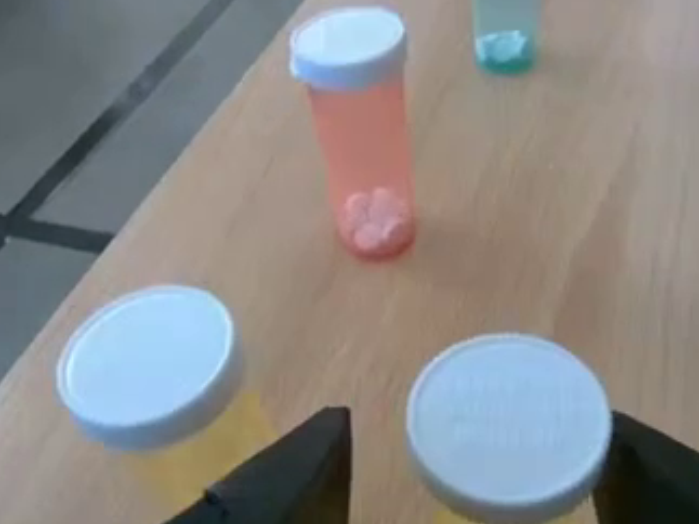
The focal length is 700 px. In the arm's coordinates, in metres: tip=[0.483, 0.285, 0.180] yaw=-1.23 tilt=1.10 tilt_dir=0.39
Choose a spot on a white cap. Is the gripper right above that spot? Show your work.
White cap: at (507, 423)
Spot straight below the gripper: (485, 444)
Gap right in the image ~ 0.003 m
Gap up in the image ~ -0.010 m (as if seen from straight overhead; perspective puts the point's pixel above the landing spot)
Image right, in the arm's axes = (cos(yaw), sin(yaw)) = (cos(-1.23), sin(-1.23)) = (0.334, -0.942)
Image up, in the arm's axes = (-sin(yaw), cos(yaw)) = (0.942, 0.334)
Move = gap right * image right + gap up * image up = 0.003 * (0.334, -0.942) + (-0.010) * (0.942, 0.334) = (-0.008, -0.006) m
New position = tip + move = (0.483, 0.285) + (-0.008, -0.006) = (0.475, 0.279) m
Distance to move = sqrt((-0.008)**2 + (-0.006)**2) = 0.010 m
Lined up (within 0.02 m)? 0.010 < 0.02, so yes
